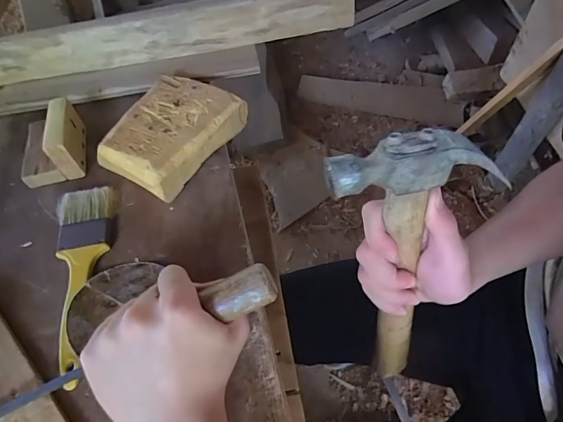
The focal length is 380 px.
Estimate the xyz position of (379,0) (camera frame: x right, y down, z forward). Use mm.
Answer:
(432, -928, 1654)

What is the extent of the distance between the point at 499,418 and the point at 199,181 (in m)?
0.46

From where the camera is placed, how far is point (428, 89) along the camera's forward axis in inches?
54.80

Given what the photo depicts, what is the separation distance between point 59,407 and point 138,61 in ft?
1.27

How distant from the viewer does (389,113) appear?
1421mm

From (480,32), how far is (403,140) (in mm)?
1493

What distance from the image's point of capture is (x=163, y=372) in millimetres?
229

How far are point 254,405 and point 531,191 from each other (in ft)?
1.20

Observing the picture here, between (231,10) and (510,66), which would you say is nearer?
(231,10)

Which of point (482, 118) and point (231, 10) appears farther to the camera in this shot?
point (482, 118)

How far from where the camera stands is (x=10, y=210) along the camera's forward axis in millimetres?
380

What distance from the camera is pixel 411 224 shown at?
271 mm

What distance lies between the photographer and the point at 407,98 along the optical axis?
1.41 metres

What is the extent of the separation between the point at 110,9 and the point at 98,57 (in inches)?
76.96

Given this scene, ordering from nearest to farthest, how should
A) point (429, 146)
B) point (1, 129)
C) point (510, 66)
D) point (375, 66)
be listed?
point (429, 146), point (1, 129), point (510, 66), point (375, 66)

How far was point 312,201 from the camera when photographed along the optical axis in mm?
1228

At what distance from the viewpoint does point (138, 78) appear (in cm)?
46.1

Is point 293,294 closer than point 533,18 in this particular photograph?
Yes

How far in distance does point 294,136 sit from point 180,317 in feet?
3.97

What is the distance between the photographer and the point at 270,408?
0.894ft

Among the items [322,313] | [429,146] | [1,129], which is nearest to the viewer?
[429,146]

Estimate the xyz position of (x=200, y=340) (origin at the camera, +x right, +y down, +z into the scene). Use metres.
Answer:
(-0.051, 0.082, 0.237)

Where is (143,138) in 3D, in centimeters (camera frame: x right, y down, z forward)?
(-13.4, -7.0, 36.4)
